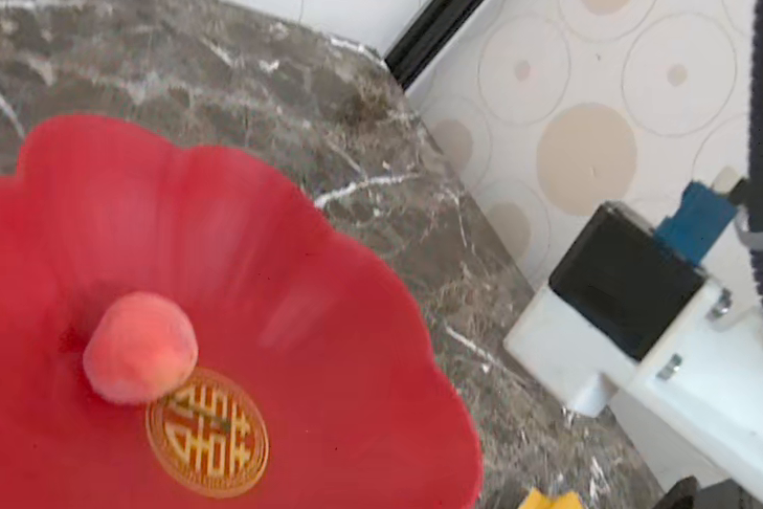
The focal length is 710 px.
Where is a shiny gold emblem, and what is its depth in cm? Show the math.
Location: (210, 440)
Endpoints: (167, 471), (255, 405)
Size in pixels = √((255 − 167)² + (471 − 405)²) = 110 px
Physical size ≈ 5.3 cm
Depth = focal length × physical size / size in pixels = 710 × 5.3 / 110 = 34.2 cm
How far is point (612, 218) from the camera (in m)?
0.174
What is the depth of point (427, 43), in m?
0.751
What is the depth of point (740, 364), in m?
0.180
